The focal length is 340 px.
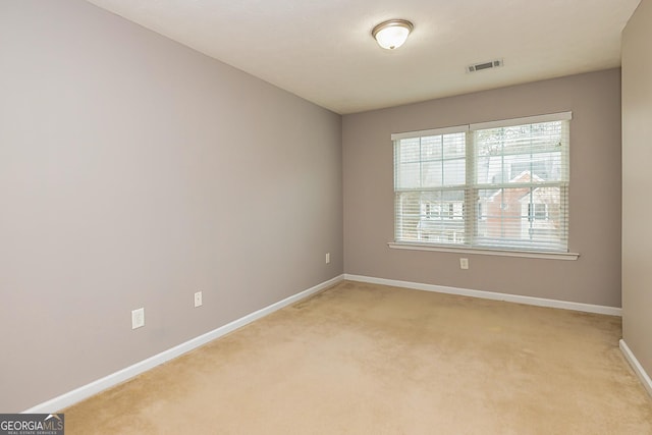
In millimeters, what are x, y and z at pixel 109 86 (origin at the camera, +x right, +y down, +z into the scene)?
(-1391, -845, 2180)

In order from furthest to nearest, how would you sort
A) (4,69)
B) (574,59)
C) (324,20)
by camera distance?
(574,59) → (324,20) → (4,69)

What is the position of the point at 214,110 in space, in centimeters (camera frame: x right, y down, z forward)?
(-96, -92, 290)

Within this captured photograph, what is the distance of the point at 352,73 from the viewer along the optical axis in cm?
331

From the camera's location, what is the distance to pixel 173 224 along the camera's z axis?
2594mm

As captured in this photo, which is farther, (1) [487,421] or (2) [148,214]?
(2) [148,214]

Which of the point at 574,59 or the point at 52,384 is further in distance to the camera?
the point at 574,59

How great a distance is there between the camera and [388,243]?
15.1 ft

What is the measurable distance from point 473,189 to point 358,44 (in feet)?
7.45

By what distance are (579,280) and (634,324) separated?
134cm

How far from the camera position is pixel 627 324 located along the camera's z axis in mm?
2459

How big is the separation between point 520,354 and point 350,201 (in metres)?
2.86

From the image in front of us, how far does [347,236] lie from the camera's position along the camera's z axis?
493 centimetres

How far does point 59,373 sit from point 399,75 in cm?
354

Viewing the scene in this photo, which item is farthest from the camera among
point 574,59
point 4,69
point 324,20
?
point 574,59

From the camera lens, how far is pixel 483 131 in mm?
3941

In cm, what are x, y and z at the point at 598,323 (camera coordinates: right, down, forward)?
(252, 98, 314)

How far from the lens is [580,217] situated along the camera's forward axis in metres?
3.48

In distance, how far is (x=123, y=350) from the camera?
2.27 m

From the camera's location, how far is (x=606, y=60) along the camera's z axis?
10.1 ft

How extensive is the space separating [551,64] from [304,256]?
3.17 meters

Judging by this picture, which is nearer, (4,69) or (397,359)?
(4,69)

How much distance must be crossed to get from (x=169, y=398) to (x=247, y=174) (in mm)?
1941
